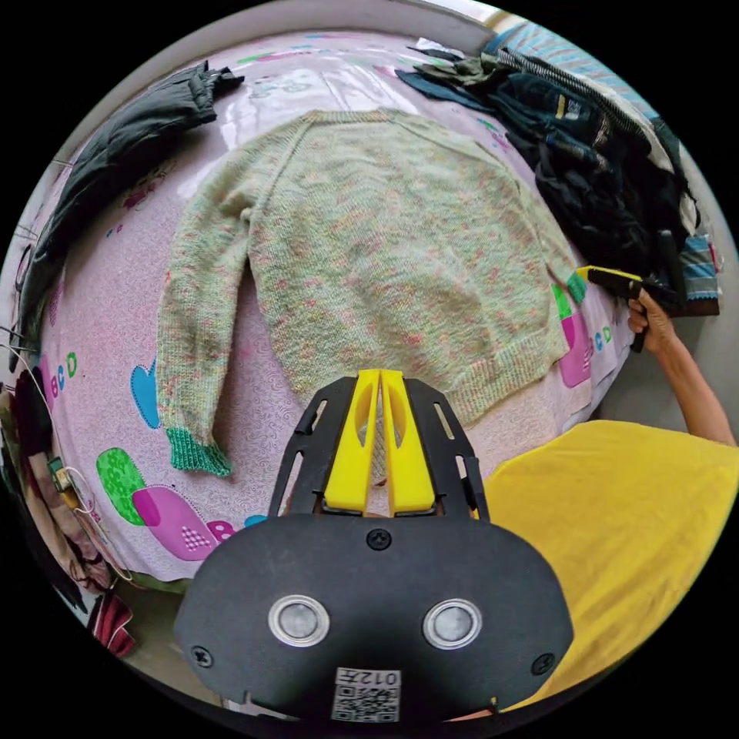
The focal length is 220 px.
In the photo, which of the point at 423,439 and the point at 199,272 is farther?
the point at 199,272

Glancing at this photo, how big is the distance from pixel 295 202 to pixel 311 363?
150mm

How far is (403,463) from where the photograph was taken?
0.07m

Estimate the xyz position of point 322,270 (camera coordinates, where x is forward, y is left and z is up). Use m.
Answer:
(0.170, 0.044, 0.091)

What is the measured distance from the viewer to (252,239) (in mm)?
143

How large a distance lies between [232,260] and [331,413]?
0.515 ft

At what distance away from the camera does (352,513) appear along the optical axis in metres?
0.06

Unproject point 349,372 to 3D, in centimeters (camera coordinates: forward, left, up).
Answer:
(17.4, 2.0, 0.4)

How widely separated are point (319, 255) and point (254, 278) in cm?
5.8

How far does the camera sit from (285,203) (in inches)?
5.81

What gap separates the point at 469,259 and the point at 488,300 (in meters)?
0.05

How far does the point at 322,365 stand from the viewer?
17.1 centimetres

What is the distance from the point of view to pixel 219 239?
0.14 meters

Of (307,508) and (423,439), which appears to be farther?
(423,439)

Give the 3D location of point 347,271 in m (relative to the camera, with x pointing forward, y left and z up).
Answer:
(0.173, 0.023, 0.091)

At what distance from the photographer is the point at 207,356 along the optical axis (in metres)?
0.13

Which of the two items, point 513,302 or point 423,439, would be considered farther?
point 513,302

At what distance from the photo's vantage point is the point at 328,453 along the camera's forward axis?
0.248ft

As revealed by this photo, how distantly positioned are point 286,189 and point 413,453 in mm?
235

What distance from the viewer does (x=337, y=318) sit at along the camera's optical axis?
0.560 feet

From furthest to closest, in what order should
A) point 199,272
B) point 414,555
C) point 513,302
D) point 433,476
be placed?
point 513,302
point 199,272
point 433,476
point 414,555

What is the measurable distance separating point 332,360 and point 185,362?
0.12 meters

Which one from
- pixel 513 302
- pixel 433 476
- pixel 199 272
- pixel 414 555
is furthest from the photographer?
pixel 513 302
